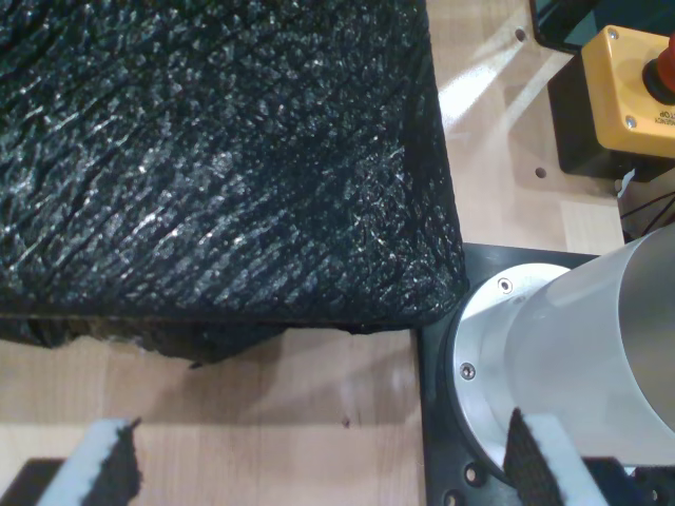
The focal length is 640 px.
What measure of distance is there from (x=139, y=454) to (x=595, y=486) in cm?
22.7

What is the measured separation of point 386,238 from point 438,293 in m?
0.029

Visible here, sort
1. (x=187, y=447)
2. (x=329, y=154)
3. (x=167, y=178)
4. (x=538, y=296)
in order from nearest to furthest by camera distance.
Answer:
(x=167, y=178) → (x=329, y=154) → (x=187, y=447) → (x=538, y=296)

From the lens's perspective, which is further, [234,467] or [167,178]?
[234,467]

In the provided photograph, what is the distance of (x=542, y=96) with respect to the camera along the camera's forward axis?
40.5 centimetres

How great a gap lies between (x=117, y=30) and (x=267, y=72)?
0.055m

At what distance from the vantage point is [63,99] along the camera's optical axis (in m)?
0.218

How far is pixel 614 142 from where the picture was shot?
35.1cm

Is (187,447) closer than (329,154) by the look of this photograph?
No

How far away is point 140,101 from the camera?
0.741 feet

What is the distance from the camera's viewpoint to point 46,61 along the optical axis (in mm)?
220

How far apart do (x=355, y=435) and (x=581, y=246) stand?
0.583ft

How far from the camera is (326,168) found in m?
0.241

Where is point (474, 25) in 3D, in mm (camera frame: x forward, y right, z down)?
(406, 85, -145)

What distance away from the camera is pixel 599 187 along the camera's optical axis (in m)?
0.397

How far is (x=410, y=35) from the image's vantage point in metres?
0.283

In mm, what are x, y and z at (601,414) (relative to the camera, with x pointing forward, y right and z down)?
(244, 99, 59)

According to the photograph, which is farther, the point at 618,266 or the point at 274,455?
the point at 274,455

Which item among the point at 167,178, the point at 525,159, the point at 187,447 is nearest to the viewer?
the point at 167,178

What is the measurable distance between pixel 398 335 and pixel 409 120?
0.120 m

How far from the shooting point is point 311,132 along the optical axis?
9.59 inches

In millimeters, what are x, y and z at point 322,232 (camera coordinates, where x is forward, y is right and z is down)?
(232, -6, -9)

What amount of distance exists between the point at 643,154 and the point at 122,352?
0.293 metres
